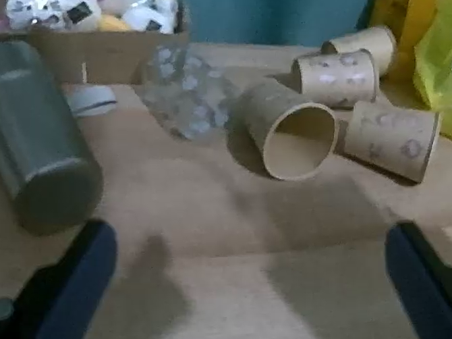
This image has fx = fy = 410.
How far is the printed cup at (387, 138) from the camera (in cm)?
39.1
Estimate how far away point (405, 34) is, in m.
0.517
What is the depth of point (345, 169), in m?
0.389
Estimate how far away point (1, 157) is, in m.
0.245
